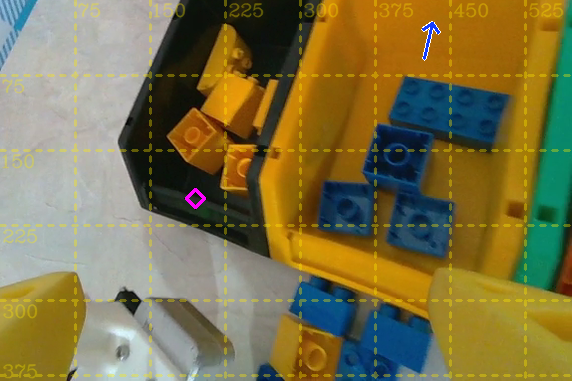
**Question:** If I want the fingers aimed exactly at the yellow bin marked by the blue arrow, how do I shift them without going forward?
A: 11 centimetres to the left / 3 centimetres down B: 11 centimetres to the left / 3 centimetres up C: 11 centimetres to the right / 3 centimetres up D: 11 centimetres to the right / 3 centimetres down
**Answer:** C

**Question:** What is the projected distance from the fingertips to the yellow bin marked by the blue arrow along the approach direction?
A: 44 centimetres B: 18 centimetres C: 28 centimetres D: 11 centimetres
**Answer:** B

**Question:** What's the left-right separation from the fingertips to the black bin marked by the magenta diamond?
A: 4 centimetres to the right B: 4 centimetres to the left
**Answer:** B

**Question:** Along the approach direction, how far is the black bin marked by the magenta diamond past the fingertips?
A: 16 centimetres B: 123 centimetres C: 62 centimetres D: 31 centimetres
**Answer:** A

